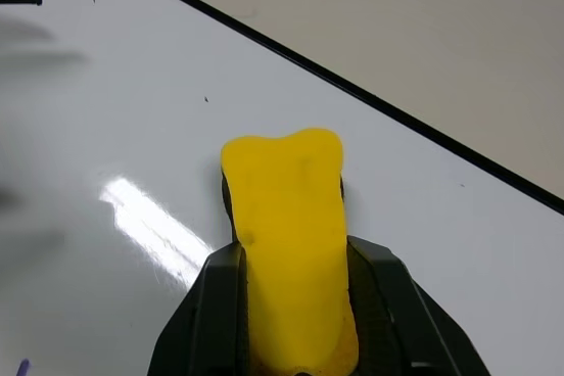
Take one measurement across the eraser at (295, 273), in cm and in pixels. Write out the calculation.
Physical size: about 6.1 cm
Endpoints: (279, 137), (308, 375)
Size in the image = sqrt((308 - 279)^2 + (375 - 137)^2) = 240 px
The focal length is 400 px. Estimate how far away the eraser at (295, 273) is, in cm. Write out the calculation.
Depth = focal length * physical size / size in the image = 400 * 6.1 / 240 = 10.2 cm
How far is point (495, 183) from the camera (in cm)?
12.4
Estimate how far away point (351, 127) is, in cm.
13.3
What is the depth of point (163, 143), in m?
0.14
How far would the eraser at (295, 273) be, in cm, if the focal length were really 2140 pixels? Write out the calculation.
Depth = focal length * physical size / size in the image = 2140 * 6.1 / 240 = 54.4 cm
